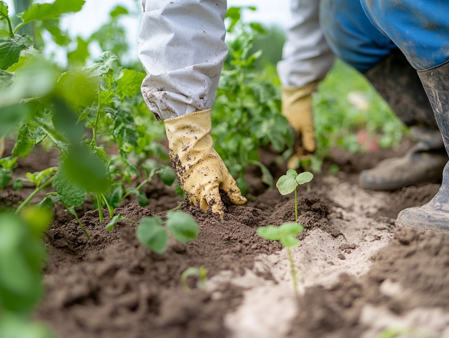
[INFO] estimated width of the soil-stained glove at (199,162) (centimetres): 9
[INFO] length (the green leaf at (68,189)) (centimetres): 7
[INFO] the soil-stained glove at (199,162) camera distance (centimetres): 122
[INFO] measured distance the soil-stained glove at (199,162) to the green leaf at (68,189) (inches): 10
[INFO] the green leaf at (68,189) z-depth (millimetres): 1117
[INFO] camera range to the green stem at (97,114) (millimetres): 1146
